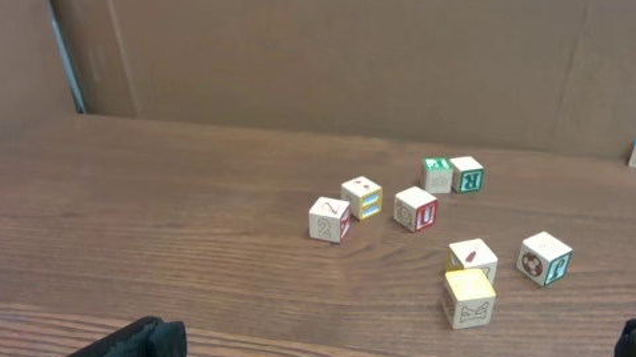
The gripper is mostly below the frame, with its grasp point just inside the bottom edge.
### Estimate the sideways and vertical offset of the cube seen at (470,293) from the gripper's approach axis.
Right 6.2 cm; down 13.1 cm

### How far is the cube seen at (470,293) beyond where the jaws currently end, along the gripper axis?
17.6 cm

